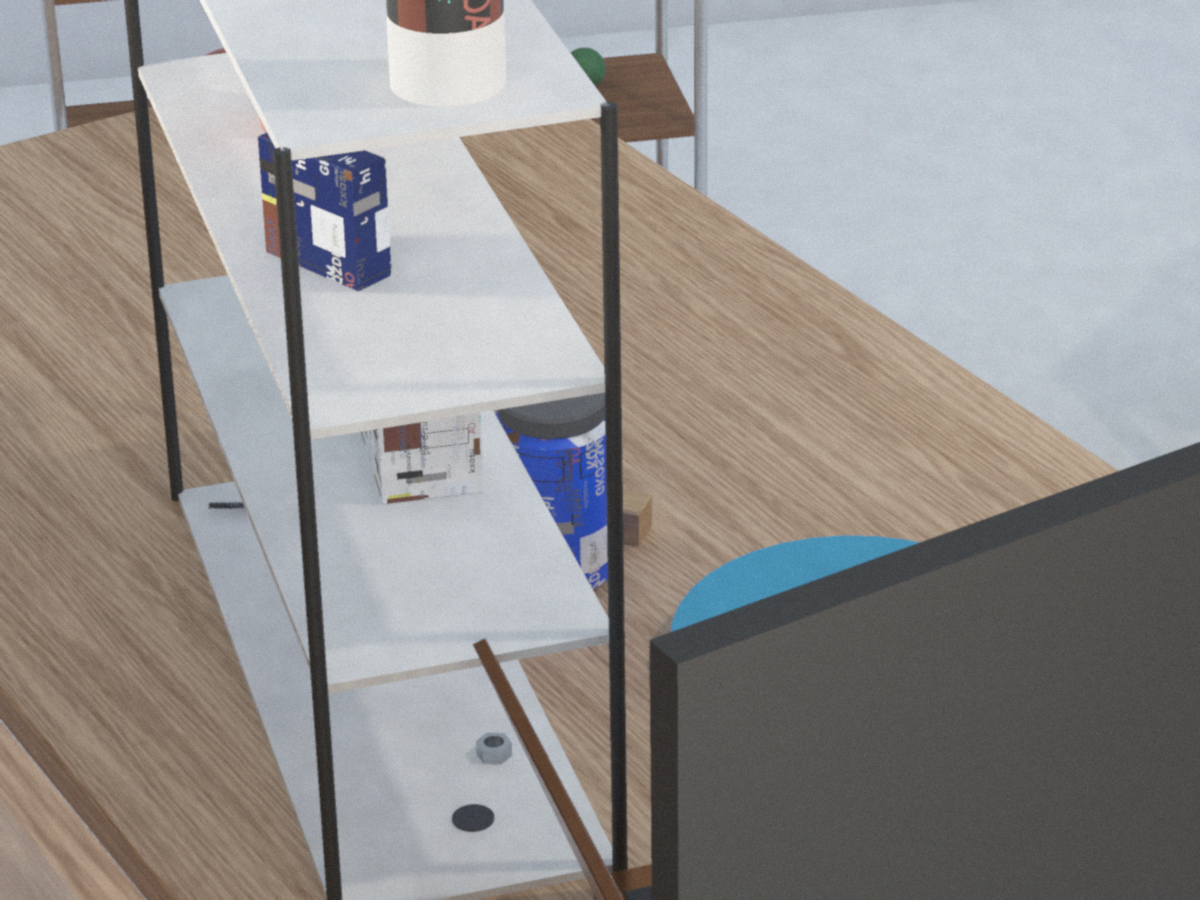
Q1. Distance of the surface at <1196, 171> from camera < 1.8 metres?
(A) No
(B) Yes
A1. (A)

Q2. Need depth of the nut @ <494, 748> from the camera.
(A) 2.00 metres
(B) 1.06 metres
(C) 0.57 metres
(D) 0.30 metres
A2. (A)

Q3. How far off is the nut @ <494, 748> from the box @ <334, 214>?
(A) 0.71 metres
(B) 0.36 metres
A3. (B)

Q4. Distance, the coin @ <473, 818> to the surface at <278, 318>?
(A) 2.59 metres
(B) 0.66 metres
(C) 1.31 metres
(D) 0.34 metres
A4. (D)

